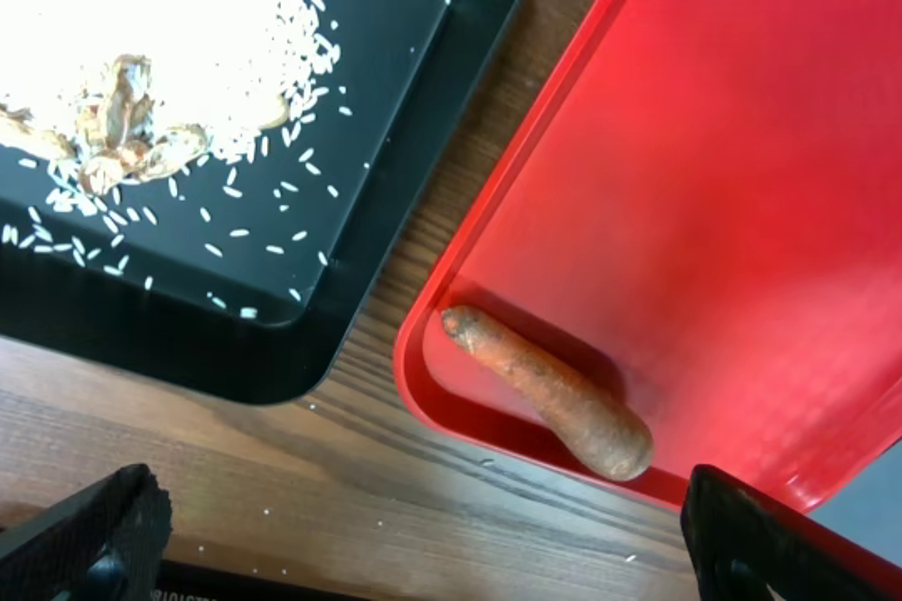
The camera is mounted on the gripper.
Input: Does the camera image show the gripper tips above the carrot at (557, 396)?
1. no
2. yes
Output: 1.
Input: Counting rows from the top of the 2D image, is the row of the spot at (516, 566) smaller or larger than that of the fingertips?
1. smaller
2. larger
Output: 2.
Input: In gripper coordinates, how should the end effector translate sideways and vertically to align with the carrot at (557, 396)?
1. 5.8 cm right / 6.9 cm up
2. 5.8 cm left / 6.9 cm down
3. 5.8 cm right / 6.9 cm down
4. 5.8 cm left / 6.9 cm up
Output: 3.
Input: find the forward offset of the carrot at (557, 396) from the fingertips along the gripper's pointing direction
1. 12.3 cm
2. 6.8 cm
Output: 1.
